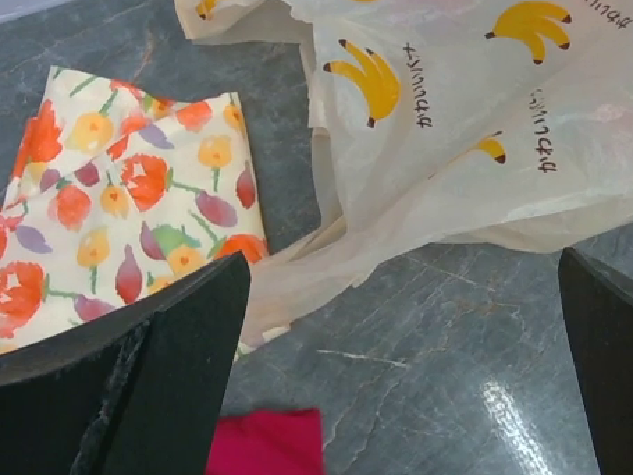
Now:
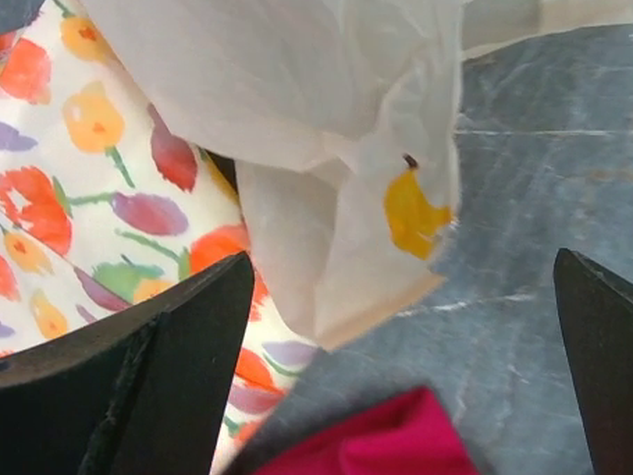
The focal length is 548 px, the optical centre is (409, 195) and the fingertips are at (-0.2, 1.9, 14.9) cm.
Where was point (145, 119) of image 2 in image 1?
[242, 164]
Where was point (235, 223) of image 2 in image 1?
[261, 238]
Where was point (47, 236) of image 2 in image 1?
[140, 196]
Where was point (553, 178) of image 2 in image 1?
[440, 298]
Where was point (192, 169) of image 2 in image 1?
[252, 199]
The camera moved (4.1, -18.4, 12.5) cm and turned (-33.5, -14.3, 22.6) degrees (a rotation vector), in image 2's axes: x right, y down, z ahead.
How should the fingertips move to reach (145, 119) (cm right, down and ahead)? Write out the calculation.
Same point in image 1: (242, 164)
Lens distortion: small
Corrected for the turn = (242, 164) rotated by (33.5, 14.3, -22.6) degrees = (297, -136)
Shift in y = -136 - 119 = -255 px
Pixels from centre = -136 - 195 = -331 px
Depth = (focal length * move down - pixels from centre * move ahead) / shift = (548 * (-18.4) - (-331) * 12.5) / (-255) = (-10083.2 - (-4137.5)) / (-255) = -5945.7 / (-255) = 23.3 cm
Right of the camera = (x - centre x) * depth / focal length = (145 - 409) * 23.3 / 548 = -11.2 cm
Down from the camera = (y - centre y) * depth / focal length = (119 - 195) * 23.3 / 548 = -3.2 cm
Offset = (right, down, depth) - fingertips = (-11.2, -3.2, 23.3) - (-0.2, 1.9, 14.9) = (-11.0, -5.1, 8.4) cm
Between the fingers? no
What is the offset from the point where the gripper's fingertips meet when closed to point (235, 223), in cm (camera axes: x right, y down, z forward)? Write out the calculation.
Same point in image 1: (261, 238)
Lens distortion: small
Corrected for the turn = (261, 238) rotated by (33.5, 14.3, -22.6) degrees = (355, -63)
Shift in y = -63 - 223 = -286 px
Pixels from centre = -63 - 195 = -258 px
Depth = (focal length * move down - pixels from centre * move ahead) / shift = (548 * (-18.4) - (-258) * 12.5) / (-286) = (-10083.2 - (-3225)) / (-286) = -6858.2 / (-286) = 24.0 cm
Right of the camera = (x - centre x) * depth / focal length = (235 - 409) * 24.0 / 548 = -7.6 cm
Down from the camera = (y - centre y) * depth / focal length = (223 - 195) * 24.0 / 548 = 1.2 cm
Offset = (right, down, depth) - fingertips = (-7.6, 1.2, 24.0) - (-0.2, 1.9, 14.9) = (-7.4, -0.7, 9.1) cm
Between the fingers? no
